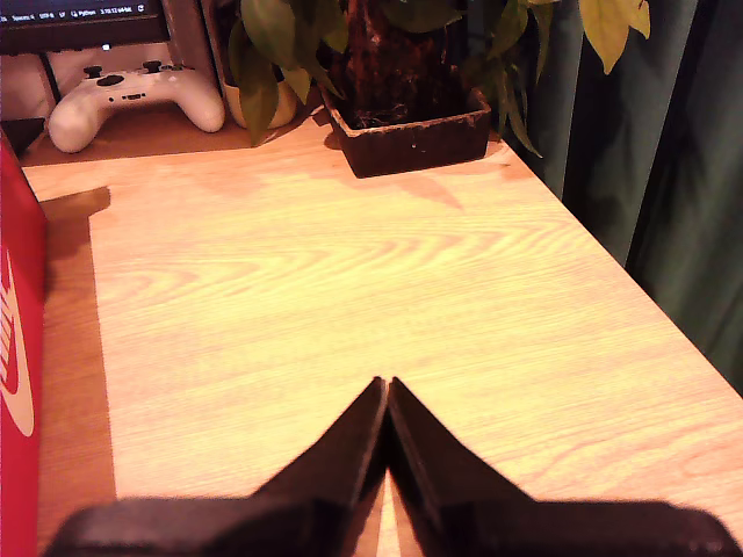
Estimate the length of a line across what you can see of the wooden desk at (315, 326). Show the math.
True size: about 35.8 cm
Edges: (45, 328), (673, 325)
Size in the image = sqrt((673 - 45)^2 + (328 - 325)^2) = 628 px
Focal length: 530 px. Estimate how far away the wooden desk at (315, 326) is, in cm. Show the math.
Distance = focal length * true size / size in the image = 530 * 35.8 / 628 = 30.2 cm
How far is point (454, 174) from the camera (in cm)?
43.1
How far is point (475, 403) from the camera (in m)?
0.259
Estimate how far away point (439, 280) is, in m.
0.331
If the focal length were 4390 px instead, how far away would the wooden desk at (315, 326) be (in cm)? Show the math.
Distance = focal length * true size / size in the image = 4390 * 35.8 / 628 = 250.3 cm
